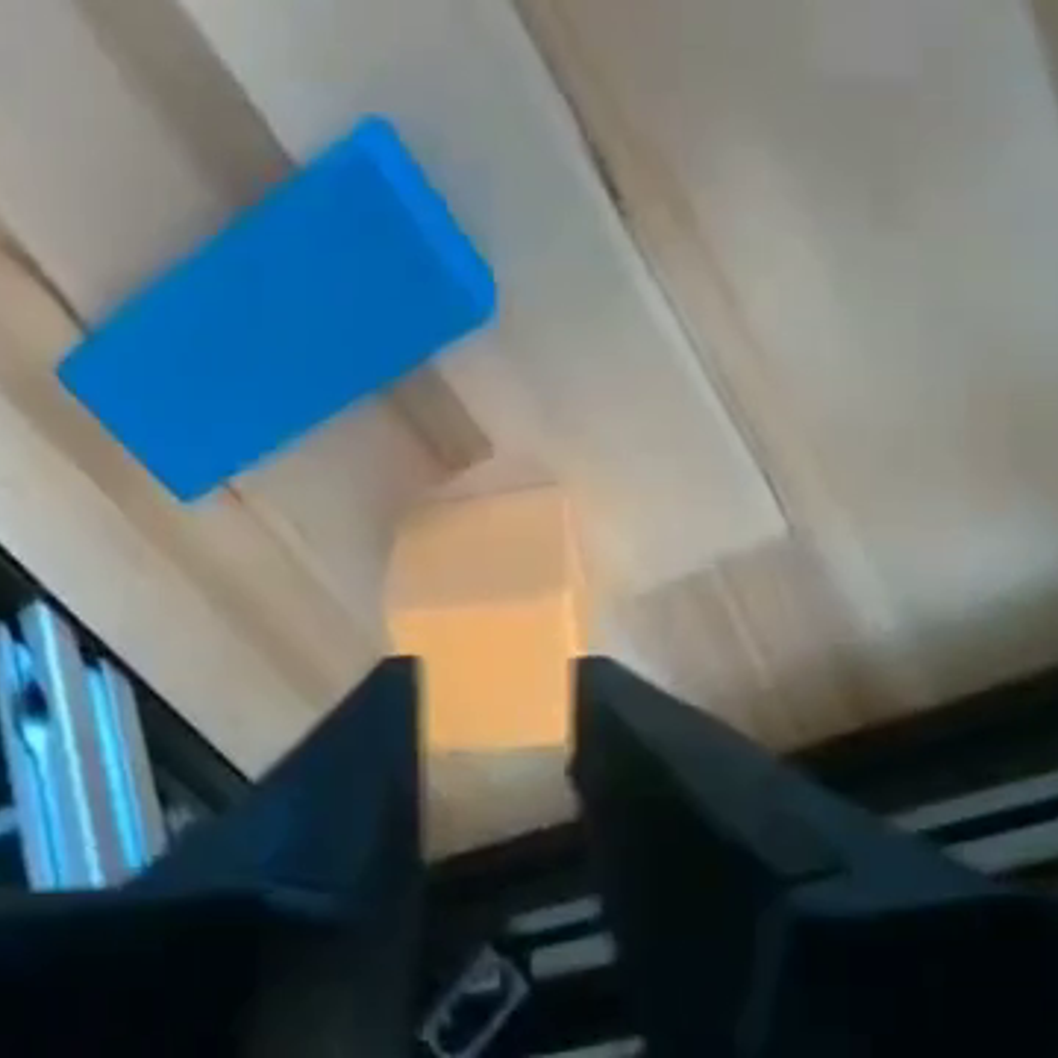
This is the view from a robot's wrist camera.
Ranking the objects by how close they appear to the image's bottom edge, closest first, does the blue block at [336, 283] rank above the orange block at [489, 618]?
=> No
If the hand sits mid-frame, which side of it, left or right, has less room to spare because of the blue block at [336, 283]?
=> Left
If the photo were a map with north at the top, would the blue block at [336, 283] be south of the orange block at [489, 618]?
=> No
